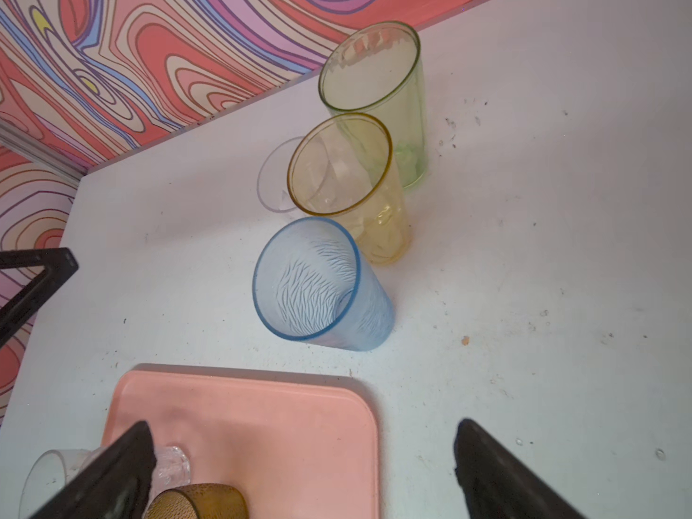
(1) Forward gap along the approach axis between gripper tips and the pink tray near 280,439? Round it. Spell it out.
Solution: fifteen centimetres
(2) Up or down, going by the wrist camera, to point the end effector at the pink tray near 280,439?
Solution: down
(3) Looking at the gripper, is the pink tray near 280,439 off to its left or its right?
Solution: left
